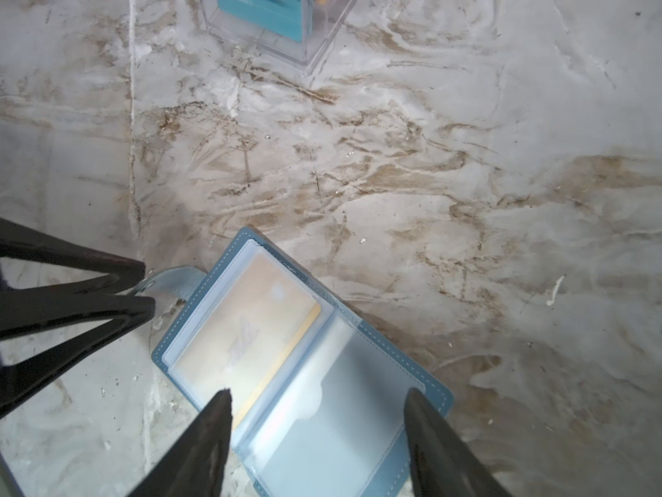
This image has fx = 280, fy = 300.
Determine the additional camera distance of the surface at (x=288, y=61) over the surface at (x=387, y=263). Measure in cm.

about 3.7 cm

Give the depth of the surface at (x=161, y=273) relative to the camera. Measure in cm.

about 19.0 cm

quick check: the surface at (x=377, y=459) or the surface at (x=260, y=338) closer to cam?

the surface at (x=377, y=459)

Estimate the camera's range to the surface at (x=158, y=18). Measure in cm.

about 24.6 cm

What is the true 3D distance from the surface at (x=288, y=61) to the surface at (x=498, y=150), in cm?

about 16.3 cm

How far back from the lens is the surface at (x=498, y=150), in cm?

about 18.2 cm

